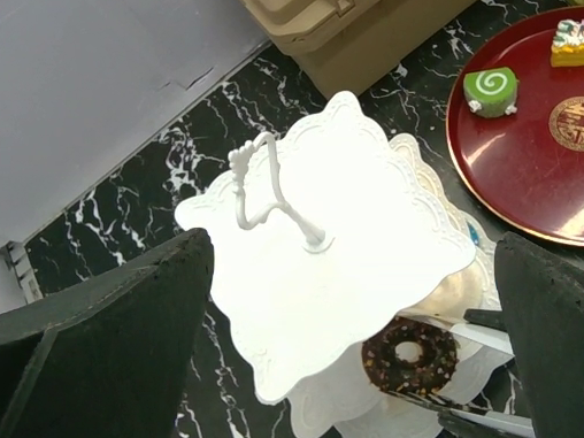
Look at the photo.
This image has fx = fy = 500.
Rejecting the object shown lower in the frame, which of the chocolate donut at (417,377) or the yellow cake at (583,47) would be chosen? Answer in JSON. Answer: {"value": "the yellow cake"}
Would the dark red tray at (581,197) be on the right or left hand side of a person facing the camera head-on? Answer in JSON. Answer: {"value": "left"}
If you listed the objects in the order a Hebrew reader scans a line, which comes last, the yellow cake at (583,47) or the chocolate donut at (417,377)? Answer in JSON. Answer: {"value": "the chocolate donut"}
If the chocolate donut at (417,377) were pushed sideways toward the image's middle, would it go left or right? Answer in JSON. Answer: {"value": "left"}
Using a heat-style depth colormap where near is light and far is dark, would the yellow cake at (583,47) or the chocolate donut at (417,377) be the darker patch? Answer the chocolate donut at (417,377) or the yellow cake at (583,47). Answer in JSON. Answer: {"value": "the yellow cake"}
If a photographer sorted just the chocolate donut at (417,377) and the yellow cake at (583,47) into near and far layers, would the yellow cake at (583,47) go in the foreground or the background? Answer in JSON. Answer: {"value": "the background"}
